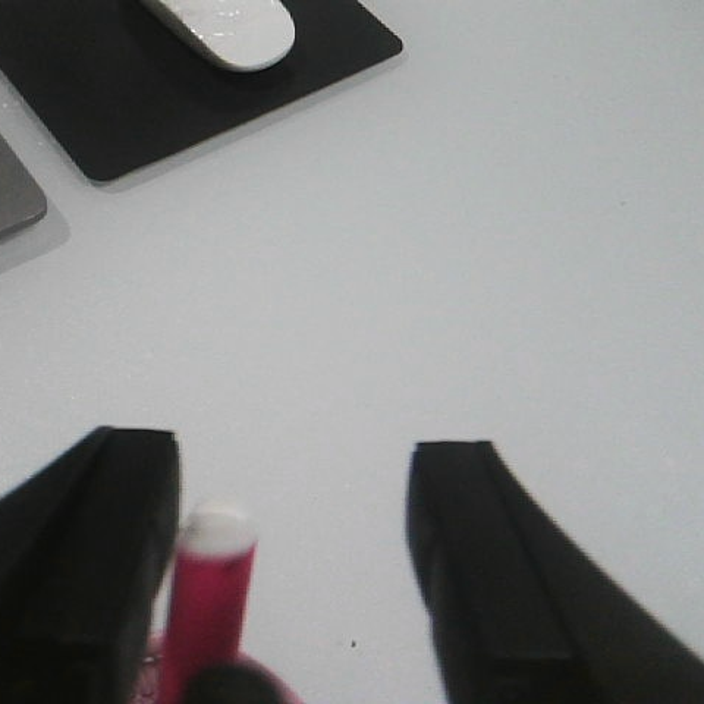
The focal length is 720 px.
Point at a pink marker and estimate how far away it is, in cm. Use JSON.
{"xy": [200, 622], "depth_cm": 14.3}
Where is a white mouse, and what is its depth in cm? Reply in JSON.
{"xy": [242, 35], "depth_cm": 38.7}
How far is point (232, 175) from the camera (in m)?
0.362
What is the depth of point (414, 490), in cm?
10.9
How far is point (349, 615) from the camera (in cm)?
25.9
